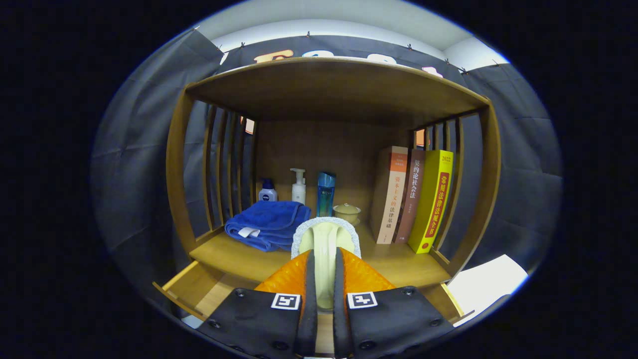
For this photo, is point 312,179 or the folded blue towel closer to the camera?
The folded blue towel
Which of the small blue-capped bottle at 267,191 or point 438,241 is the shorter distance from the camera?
Point 438,241
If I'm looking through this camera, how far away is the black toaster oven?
Not in the image
